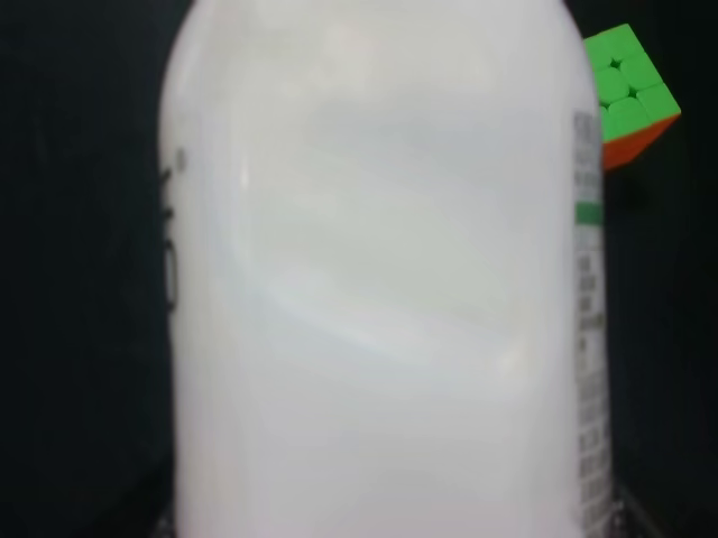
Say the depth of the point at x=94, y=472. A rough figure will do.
The point at x=94, y=472 sits about 32 cm away.

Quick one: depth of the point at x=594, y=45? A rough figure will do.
Somewhere near 35 cm.

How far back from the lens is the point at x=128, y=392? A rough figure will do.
The point at x=128, y=392 sits about 33 cm away.

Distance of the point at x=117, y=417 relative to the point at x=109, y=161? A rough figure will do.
It comes to 13 cm.

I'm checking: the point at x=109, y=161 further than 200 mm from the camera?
Yes

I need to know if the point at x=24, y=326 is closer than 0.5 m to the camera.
Yes

